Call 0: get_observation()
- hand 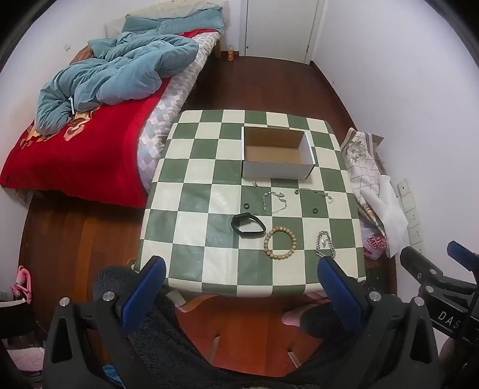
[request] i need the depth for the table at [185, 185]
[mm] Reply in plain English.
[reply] Maybe 461 mm.
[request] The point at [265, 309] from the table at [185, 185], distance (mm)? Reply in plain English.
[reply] About 634 mm.
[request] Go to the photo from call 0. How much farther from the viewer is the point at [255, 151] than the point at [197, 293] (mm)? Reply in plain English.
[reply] Roughly 147 mm farther from the camera.
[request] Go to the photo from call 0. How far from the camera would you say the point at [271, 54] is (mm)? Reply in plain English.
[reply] It's 1789 mm away.
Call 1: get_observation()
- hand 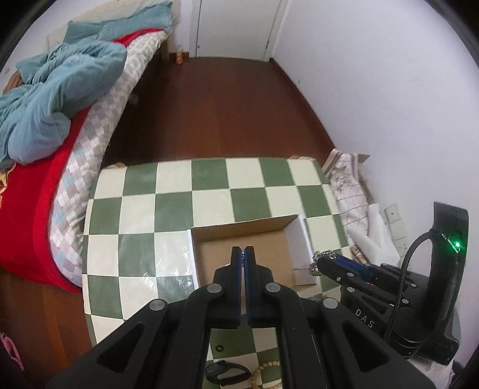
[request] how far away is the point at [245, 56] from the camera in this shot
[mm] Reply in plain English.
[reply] 1658 mm from the camera.
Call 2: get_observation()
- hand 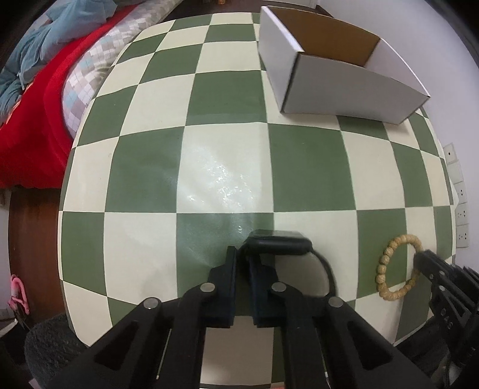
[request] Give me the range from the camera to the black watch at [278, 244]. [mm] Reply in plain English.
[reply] Depth: 105 mm.
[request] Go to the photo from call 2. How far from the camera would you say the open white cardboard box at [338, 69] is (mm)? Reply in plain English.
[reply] 105 mm from the camera.
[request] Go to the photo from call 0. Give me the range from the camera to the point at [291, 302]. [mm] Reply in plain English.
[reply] About 737 mm.
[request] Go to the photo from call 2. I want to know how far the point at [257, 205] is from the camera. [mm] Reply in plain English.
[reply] About 143 mm.
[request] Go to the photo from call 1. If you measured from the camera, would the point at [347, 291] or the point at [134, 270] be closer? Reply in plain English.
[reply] The point at [347, 291] is nearer the lens.
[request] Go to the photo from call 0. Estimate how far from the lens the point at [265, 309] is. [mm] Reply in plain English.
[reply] Maybe 721 mm.
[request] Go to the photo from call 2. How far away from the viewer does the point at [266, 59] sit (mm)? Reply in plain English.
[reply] Depth: 161 mm.
